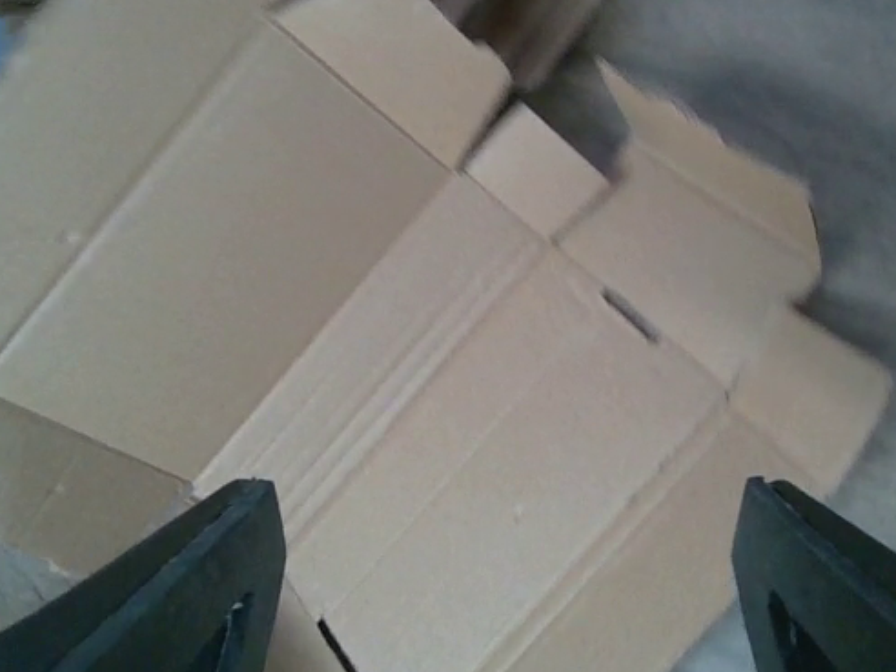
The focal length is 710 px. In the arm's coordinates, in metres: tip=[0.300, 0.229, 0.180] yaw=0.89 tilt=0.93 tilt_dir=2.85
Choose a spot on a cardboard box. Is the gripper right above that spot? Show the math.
Cardboard box: at (510, 370)
Where the gripper would land: (736, 545)
Gap right in the picture ≈ -0.081 m
Gap up in the picture ≈ 0.067 m
Picture right, in the arm's axes = (cos(yaw), sin(yaw)) = (cos(0.89), sin(0.89)) = (0.629, 0.777)
Picture up, in the arm's axes = (-sin(yaw), cos(yaw)) = (-0.777, 0.629)
Move = gap right × picture right + gap up × picture up = -0.081 × (0.629, 0.777) + 0.067 × (-0.777, 0.629) = (-0.103, -0.021) m
Target = tip + move = (0.300, 0.229) + (-0.103, -0.021) = (0.197, 0.208) m
Length of the move = √((-0.103)² + (-0.021)²) = 0.105 m
Lined up (within 0.02 m)? 0.105 ≥ 0.02, so no
